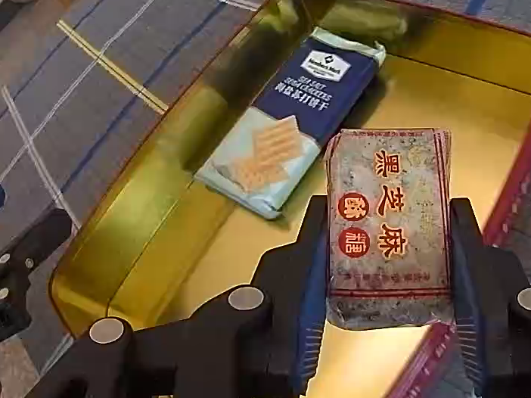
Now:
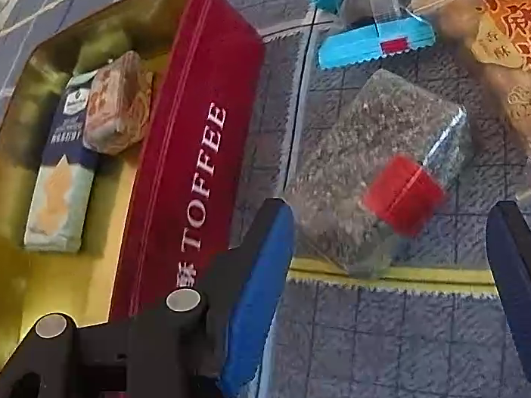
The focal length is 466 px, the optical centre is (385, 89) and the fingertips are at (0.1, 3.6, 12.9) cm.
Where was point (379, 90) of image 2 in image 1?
out of view
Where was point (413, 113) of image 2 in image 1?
out of view
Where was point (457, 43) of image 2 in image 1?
out of view
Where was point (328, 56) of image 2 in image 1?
out of view
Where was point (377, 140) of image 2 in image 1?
out of view
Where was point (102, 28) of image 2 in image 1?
[383, 6]
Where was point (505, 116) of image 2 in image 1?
out of view
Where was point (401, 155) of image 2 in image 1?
out of view
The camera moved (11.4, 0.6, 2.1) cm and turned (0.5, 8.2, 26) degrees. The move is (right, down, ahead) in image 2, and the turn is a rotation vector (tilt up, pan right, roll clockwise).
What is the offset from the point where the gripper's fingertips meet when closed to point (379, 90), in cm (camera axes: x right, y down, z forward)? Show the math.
Match in image 1: out of view, so can't triangulate
Estimated depth: about 15.0 cm
Right of the camera = (x - centre x) * depth / focal length = (379 - 385) * 15.0 / 466 = -0.2 cm
Down from the camera = (y - centre y) * depth / focal length = (90 - 89) * 15.0 / 466 = 0.0 cm
From the fingertips = (right, down, depth) - fingertips = (-0.2, 0.0, 15.0) - (0.1, 3.6, 12.9) = (-0.3, -3.6, 2.1) cm
Between the fingers? no
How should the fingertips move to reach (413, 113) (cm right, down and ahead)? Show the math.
Match in image 1: out of view, so can't triangulate
Estimated depth: about 14.1 cm
Right of the camera = (x - centre x) * depth / focal length = (413 - 385) * 14.1 / 466 = 0.8 cm
Down from the camera = (y - centre y) * depth / focal length = (113 - 89) * 14.1 / 466 = 0.7 cm
From the fingertips = (right, down, depth) - fingertips = (0.8, 0.7, 14.1) - (0.1, 3.6, 12.9) = (0.7, -2.9, 1.2) cm
Between the fingers? no
